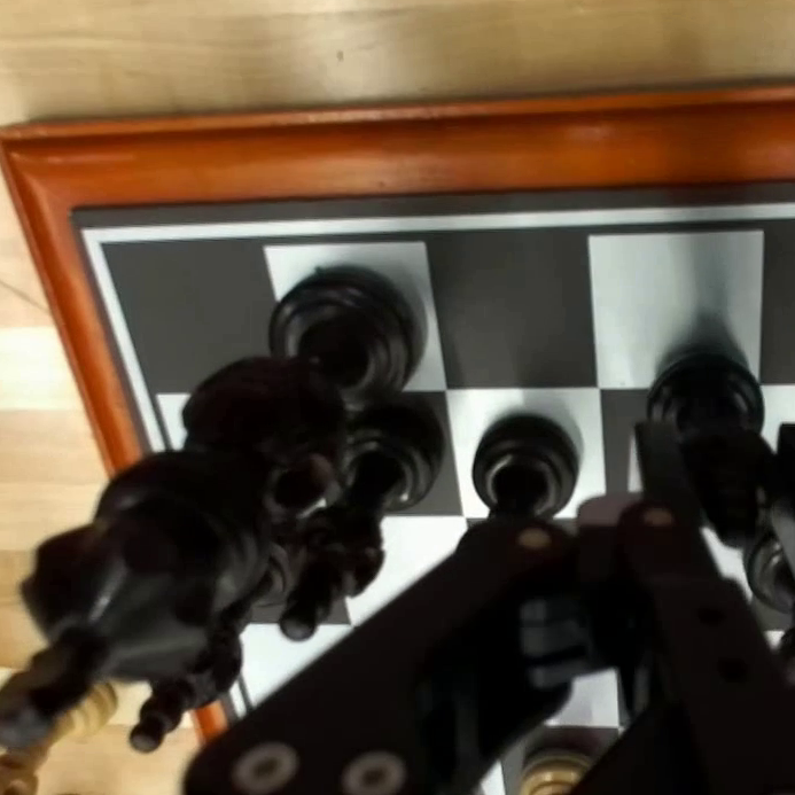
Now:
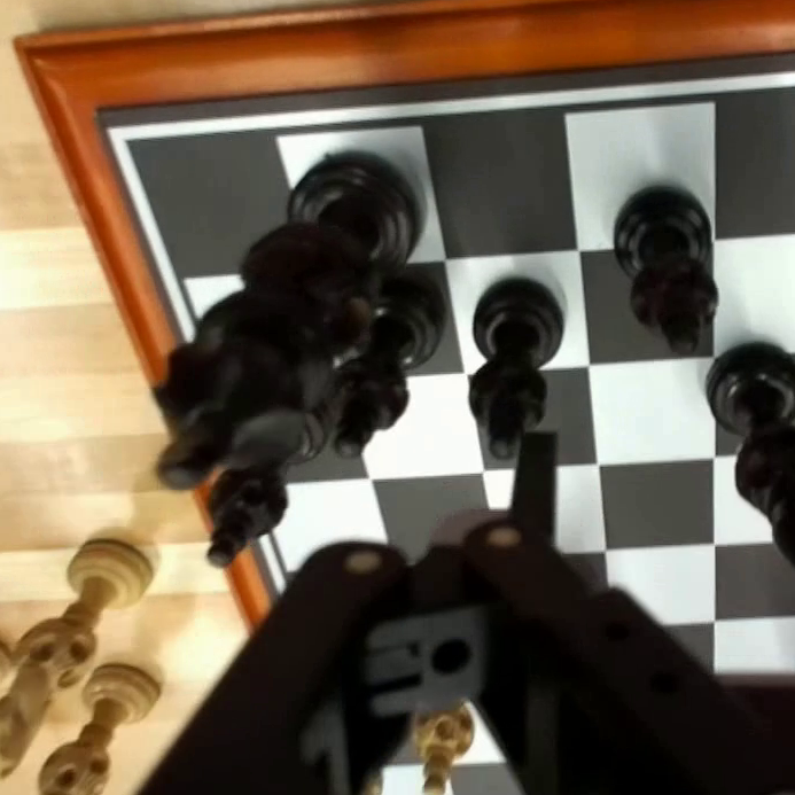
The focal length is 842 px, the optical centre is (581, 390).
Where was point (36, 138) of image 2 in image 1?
[11, 233]
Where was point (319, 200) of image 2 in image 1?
[305, 319]
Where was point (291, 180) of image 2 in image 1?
[278, 294]
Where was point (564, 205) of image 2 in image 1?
[585, 336]
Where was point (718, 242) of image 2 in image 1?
[764, 388]
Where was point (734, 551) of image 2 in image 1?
hidden
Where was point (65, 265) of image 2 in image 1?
[38, 367]
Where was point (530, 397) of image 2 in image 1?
hidden
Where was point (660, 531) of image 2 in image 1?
hidden
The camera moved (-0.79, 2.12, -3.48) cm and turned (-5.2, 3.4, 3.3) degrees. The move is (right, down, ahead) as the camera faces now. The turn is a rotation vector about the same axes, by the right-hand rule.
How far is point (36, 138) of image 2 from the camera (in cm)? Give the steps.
In image 1: (11, 233)
Lens distortion: small
Corrected for the turn = (11, 233) rotated by (5.2, -3.4, -3.3) degrees = (-89, 181)
Shift in x = -89 - 36 = -125 px
Pixels from centre = -89 - 581 = -670 px
Depth = (focal length * move right - pixels from centre * move ahead) / shift = (842 * (-0.79) - (-670) * (-3.48)) / (-125) = (-665.18 - 2331.6) / (-125) = -2996.78 / (-125) = 24.0 cm
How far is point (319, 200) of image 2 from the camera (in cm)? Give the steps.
In image 1: (305, 319)
Lens distortion: small
Corrected for the turn = (305, 319) rotated by (5.2, -3.4, -3.3) degrees = (239, 257)
Shift in x = 239 - 319 = -80 px
Pixels from centre = 239 - 581 = -342 px
Depth = (focal length * move right - pixels from centre * move ahead) / shift = (842 * (-0.79) - (-342) * (-3.48)) / (-80) = (-665.18 - 1190.16) / (-80) = -1855.34 / (-80) = 23.2 cm
